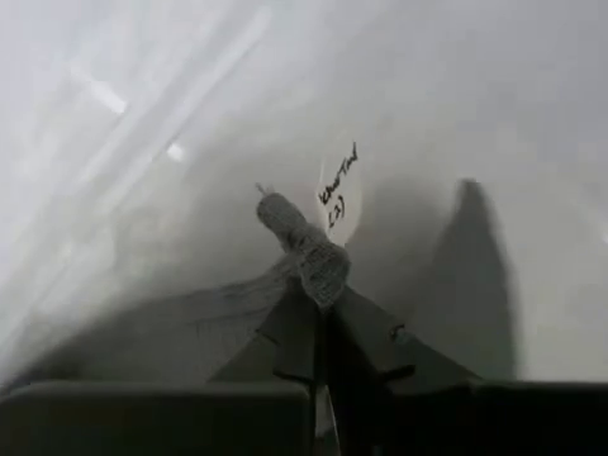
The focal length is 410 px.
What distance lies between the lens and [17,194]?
6.28 inches

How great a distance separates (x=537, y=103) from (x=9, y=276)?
0.247 metres

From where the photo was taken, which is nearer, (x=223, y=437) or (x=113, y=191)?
(x=223, y=437)

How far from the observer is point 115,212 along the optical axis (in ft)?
0.550

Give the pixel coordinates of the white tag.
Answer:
(338, 190)

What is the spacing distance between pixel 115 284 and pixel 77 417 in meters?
0.150

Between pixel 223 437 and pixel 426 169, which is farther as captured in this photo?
pixel 426 169

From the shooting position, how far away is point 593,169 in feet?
0.678

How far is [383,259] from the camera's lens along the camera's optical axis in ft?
0.627

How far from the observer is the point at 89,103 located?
161 millimetres

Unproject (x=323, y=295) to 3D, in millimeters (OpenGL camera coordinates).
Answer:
(4, -15, -92)

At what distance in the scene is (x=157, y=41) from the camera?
16.4 cm

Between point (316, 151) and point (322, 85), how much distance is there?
2.8cm

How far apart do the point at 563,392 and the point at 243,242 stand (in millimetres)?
150

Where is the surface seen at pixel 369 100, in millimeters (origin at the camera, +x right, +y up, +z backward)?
(28, 56, -182)

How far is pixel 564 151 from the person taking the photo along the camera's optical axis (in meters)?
0.203

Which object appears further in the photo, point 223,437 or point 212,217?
point 212,217

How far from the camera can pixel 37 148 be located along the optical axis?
15.9 cm
